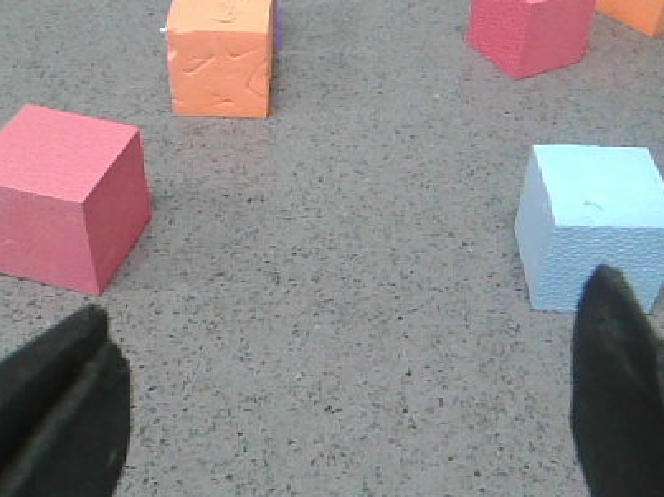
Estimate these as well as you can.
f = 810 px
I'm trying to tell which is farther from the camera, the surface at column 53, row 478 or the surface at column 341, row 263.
surface at column 341, row 263

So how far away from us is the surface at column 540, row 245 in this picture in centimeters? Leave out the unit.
38.7

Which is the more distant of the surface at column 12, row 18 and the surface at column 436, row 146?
surface at column 12, row 18

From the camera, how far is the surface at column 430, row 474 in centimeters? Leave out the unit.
33.7

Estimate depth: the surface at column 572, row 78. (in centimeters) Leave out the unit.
55.9

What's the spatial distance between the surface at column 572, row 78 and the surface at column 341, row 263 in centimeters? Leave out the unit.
25.0

